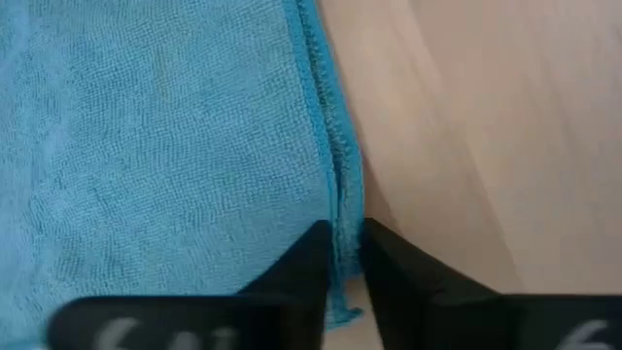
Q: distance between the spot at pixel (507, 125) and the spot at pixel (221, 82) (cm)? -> 9.3
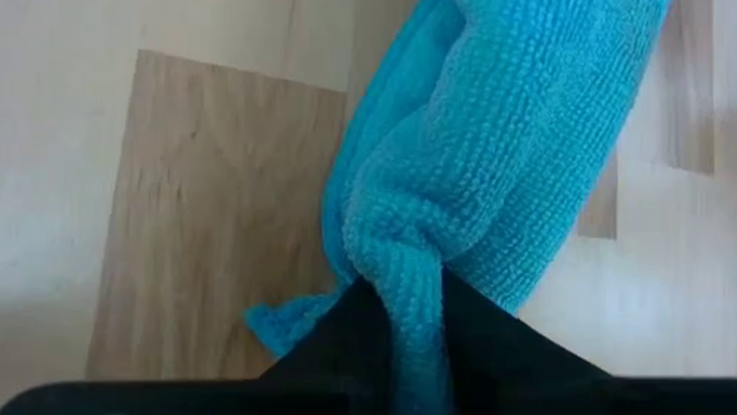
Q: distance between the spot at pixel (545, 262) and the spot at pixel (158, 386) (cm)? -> 9.3
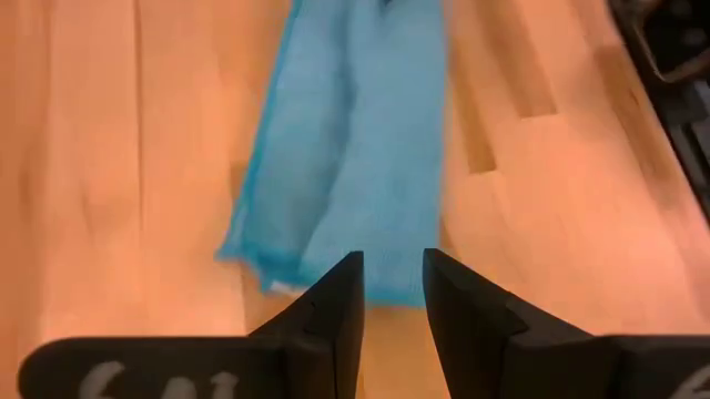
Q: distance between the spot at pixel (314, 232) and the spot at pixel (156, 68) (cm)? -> 12.0
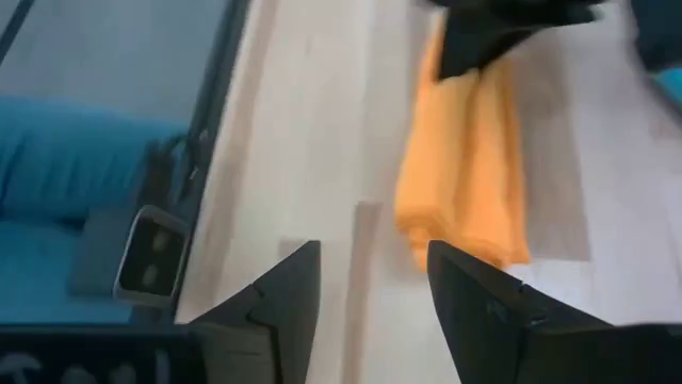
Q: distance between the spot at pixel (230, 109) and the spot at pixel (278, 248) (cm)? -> 11.0
